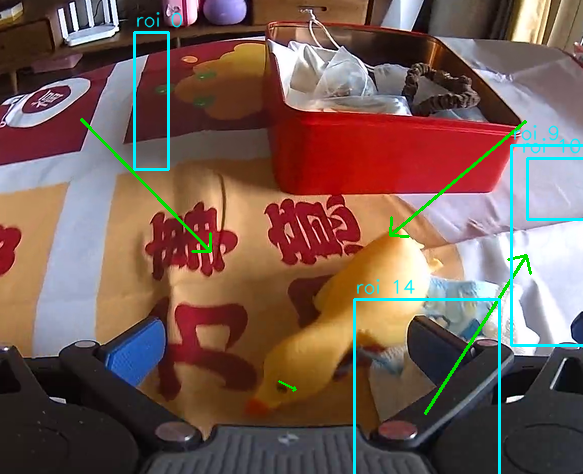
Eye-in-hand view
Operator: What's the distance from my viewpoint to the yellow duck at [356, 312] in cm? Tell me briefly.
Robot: The yellow duck at [356, 312] lies at roughly 16.4 cm from the camera.
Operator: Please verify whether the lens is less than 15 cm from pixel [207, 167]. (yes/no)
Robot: no
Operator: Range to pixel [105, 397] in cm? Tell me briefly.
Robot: Pixel [105, 397] has a depth from the camera of 6.6 cm.
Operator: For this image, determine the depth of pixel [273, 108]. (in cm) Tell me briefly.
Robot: In this image, the depth of pixel [273, 108] is roughly 25.3 cm.
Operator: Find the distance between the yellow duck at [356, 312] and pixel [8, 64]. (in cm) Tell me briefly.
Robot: A straight line from the yellow duck at [356, 312] to pixel [8, 64] would be 176.1 cm long.
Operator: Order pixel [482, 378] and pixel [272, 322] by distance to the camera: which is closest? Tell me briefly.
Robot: The nearer to the camera, of pixel [482, 378] and pixel [272, 322], is pixel [482, 378].
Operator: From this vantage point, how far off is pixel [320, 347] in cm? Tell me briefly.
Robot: From the viewpoint of this photo, pixel [320, 347] is 15.5 cm away.
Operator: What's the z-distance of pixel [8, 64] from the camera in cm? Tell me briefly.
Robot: Pixel [8, 64] appears at a camera distance of 115.4 cm.
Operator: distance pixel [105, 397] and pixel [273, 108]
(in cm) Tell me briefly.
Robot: Pixel [105, 397] and pixel [273, 108] sit about 22.4 cm from each other.
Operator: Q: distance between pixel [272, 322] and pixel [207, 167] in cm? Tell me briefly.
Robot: The estimated distance from pixel [207, 167] to pixel [272, 322] is 13.1 cm.
